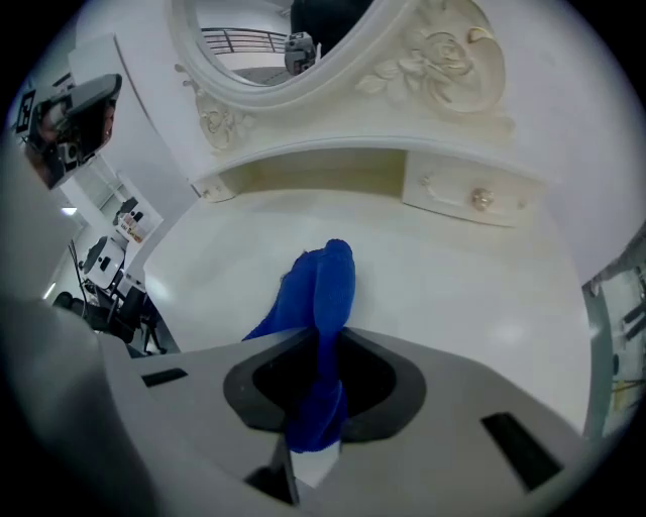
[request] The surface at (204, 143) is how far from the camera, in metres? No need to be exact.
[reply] About 0.40 m from the camera.
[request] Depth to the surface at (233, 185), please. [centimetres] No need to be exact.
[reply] Roughly 33 cm from the viewpoint.
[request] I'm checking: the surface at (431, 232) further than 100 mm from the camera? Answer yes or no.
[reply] yes
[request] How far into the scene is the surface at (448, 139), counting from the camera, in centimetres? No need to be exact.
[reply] Depth: 10 cm.
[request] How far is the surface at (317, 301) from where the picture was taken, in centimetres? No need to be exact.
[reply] Roughly 11 cm from the viewpoint.
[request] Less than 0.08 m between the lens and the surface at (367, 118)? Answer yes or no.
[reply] no
